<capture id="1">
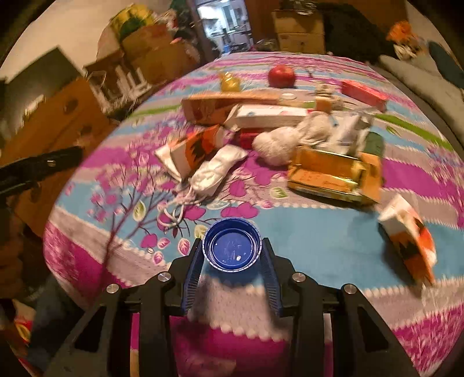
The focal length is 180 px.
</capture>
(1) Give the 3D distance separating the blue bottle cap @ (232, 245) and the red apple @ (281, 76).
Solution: about 44.0 cm
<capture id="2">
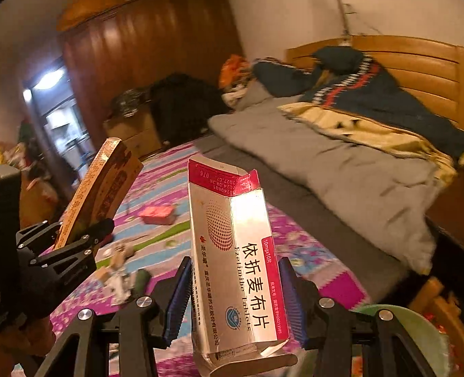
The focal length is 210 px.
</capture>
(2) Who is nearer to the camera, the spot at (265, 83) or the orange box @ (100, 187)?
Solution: the orange box @ (100, 187)
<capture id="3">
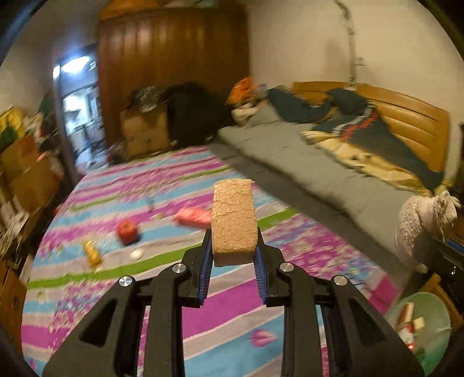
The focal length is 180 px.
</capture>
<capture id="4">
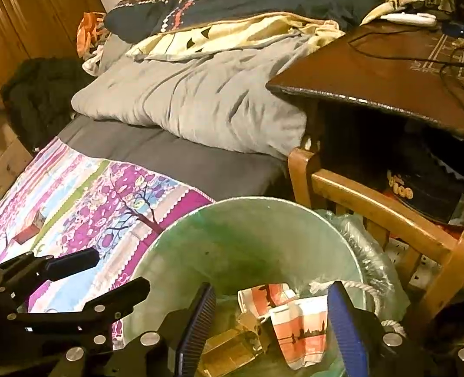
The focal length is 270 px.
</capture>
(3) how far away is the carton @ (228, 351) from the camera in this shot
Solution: about 27.5 cm
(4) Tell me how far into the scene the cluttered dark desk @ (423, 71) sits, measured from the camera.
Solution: about 29.4 cm
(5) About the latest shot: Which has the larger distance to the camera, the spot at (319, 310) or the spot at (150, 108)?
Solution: the spot at (150, 108)
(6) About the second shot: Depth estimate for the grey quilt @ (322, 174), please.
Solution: about 54.9 cm
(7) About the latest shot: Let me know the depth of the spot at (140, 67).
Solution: about 87.1 cm
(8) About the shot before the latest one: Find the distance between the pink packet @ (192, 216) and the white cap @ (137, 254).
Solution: about 21.4 cm
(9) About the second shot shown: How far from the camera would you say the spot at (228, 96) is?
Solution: about 166.0 cm
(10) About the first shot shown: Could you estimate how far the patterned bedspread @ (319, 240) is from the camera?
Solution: about 13.3 cm
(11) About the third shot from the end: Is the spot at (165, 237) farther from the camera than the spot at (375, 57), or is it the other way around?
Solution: the spot at (375, 57)
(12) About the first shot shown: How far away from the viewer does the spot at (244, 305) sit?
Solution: about 11.1 cm
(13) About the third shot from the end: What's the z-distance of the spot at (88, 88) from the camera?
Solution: about 166.1 cm
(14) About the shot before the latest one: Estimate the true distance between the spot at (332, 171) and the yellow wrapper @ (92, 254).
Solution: about 92.1 cm
